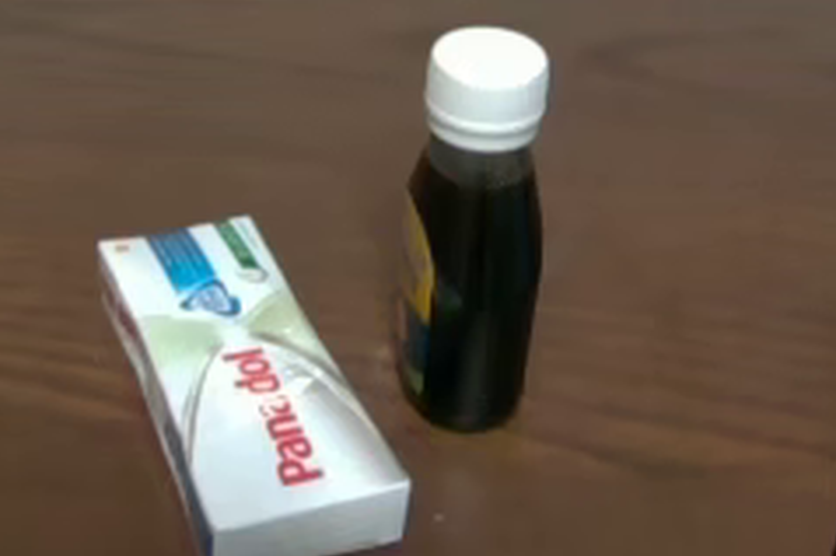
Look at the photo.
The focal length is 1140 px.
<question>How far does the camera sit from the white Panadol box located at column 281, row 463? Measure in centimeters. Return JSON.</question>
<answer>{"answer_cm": 27.6}</answer>
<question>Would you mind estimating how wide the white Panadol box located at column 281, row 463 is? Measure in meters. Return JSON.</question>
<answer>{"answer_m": 0.049}</answer>
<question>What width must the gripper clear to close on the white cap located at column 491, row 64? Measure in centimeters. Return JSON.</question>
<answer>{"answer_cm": 2.8}</answer>
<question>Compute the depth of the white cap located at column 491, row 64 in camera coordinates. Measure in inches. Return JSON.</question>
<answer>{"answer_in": 10.9}</answer>
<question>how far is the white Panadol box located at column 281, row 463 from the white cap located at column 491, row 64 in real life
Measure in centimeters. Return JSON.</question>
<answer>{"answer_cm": 10.9}</answer>
